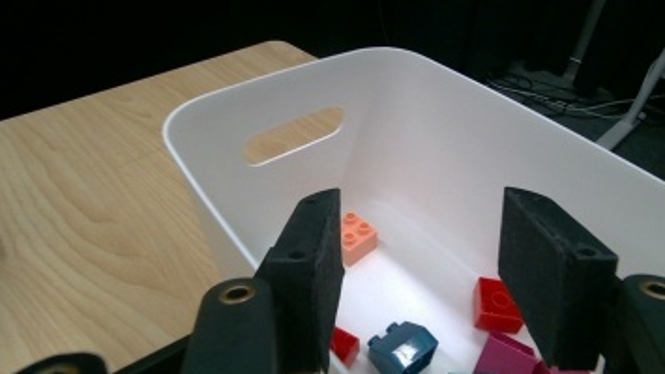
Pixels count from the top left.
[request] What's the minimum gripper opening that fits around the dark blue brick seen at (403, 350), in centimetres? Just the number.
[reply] 4.0
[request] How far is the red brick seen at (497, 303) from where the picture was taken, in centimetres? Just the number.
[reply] 28.2
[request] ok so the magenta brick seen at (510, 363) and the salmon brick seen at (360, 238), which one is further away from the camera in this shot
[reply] salmon brick
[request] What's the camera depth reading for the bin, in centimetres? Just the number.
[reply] 25.7
